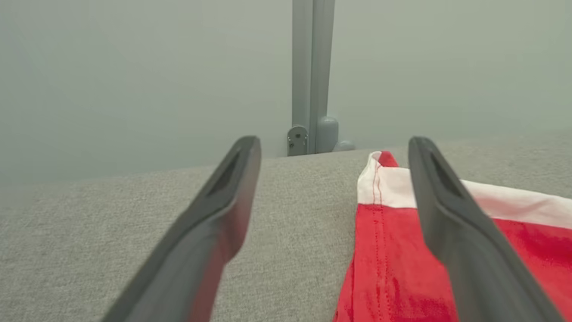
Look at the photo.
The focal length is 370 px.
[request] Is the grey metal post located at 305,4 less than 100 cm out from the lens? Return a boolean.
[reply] True
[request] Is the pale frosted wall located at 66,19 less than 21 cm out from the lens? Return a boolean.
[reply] False
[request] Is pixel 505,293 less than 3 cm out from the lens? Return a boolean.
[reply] False
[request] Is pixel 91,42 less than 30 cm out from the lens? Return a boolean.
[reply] False
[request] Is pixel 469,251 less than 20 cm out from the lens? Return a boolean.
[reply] True
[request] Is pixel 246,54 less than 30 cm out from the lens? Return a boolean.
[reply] False
